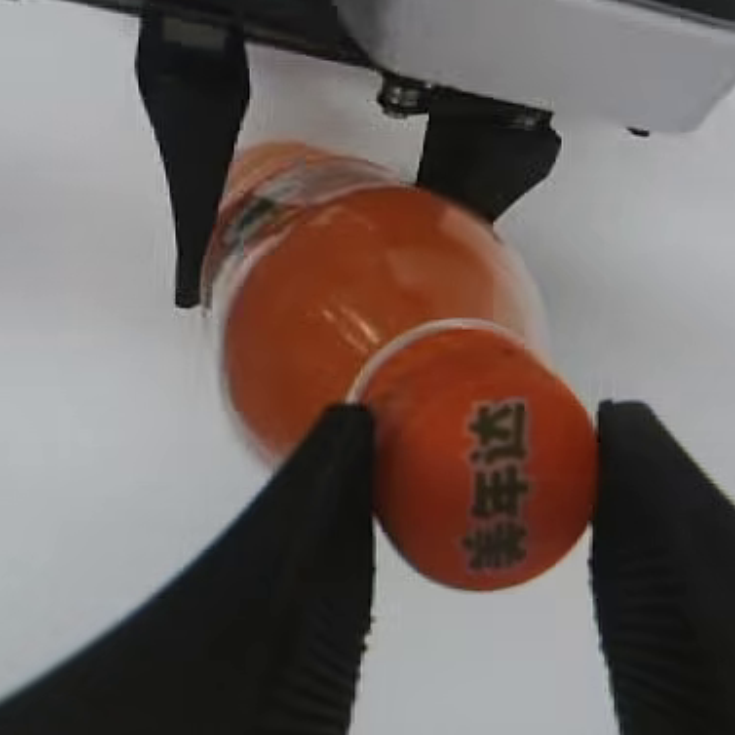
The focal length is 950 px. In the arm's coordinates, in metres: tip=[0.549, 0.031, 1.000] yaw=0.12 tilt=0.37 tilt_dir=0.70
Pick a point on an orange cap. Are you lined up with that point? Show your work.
Orange cap: at (484, 474)
Spot straight below the gripper: (488, 482)
Gap right in the image ≈ -0.004 m
Gap up in the image ≈ 0.006 m
Image right, in the arm's axes = (cos(yaw), sin(yaw)) = (cos(0.12), sin(0.12)) = (0.993, 0.120)
Image up, in the arm's axes = (-sin(yaw), cos(yaw)) = (-0.120, 0.993)
Move = gap right × image right + gap up × image up = -0.004 × (0.993, 0.120) + 0.006 × (-0.120, 0.993) = (-0.005, 0.005) m
New position = tip + move = (0.549, 0.031) + (-0.005, 0.005) = (0.544, 0.036) m
Distance to move = √((-0.005)² + 0.005²) = 0.007 m
Lined up (within 0.02 m)? 0.007 < 0.02, so yes
